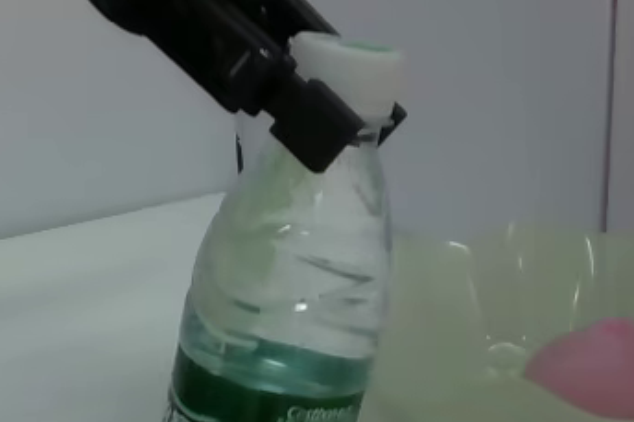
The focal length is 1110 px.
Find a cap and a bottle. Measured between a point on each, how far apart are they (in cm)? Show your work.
Cap: at (365, 74), depth ~ 30.1 cm
Bottle: at (286, 299), depth ~ 31.1 cm
Offset in the image plane ~ 6.3 cm
Depth offset = 31.1 - 30.1 = 1.0 cm
Straight-line distance = sqrt(offset in the image plane**2 + depth offset**2) = sqrt(6.3**2 + 1.0**2) = 6.4 cm
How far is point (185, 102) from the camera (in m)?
0.905
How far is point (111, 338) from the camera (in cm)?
64.2
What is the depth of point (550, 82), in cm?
59.5
